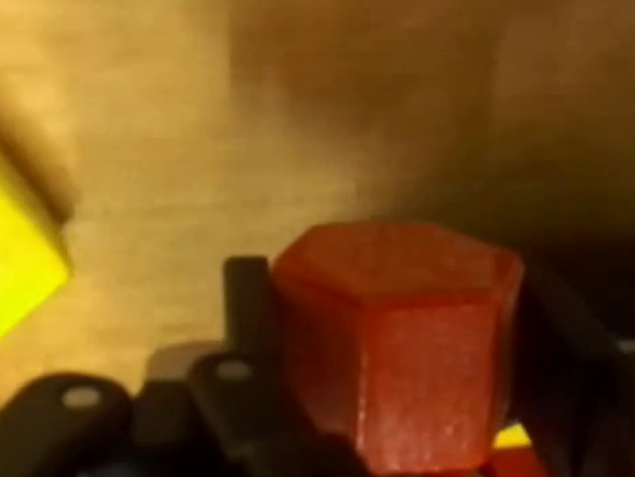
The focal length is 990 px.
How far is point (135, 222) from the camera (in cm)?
23.4
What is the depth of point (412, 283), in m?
0.152
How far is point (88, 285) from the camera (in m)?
0.244
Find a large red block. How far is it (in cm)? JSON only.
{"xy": [396, 287], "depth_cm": 15.1}
